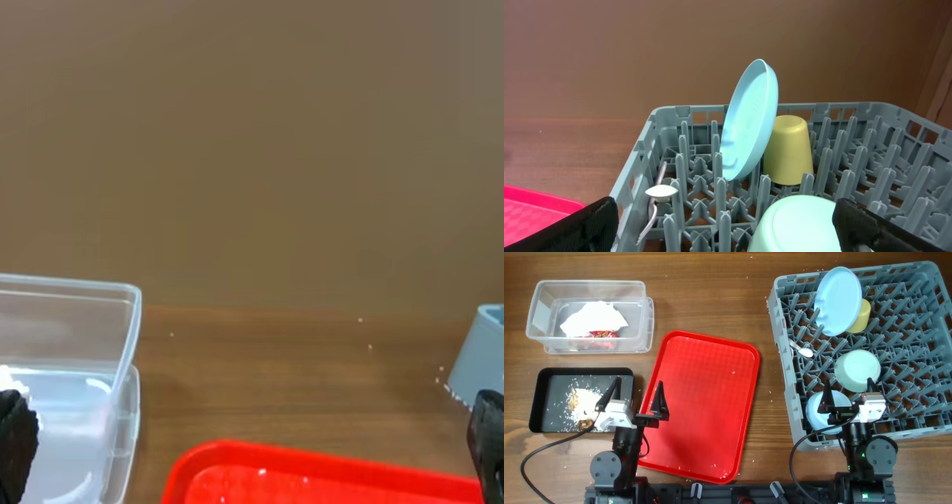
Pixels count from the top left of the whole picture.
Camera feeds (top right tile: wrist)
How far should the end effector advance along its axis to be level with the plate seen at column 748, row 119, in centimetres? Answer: Approximately 28.8 centimetres
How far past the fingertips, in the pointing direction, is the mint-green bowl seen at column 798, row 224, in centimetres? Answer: Approximately 7.4 centimetres
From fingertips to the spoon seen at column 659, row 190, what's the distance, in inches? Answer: Approximately 5.7 inches
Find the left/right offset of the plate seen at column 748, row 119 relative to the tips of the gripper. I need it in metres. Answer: Right by 0.037 metres
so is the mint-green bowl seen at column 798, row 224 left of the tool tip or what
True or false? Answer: False
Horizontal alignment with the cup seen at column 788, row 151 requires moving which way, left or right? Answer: Right
